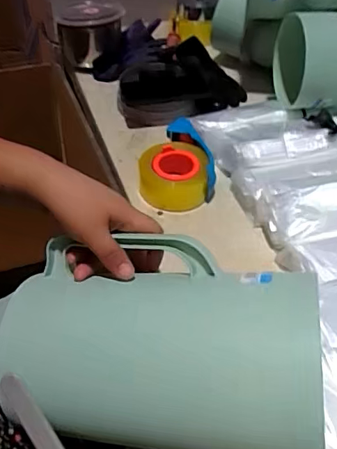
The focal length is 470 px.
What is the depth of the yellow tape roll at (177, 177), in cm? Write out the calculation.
Endpoints: (172, 142), (172, 212)
True span: about 11.1 cm
Apparent span = 212 - 142 = 70 px
Distance from the camera = focal length * true span / apparent span = 470 * 11.1 / 70 = 74.5 cm
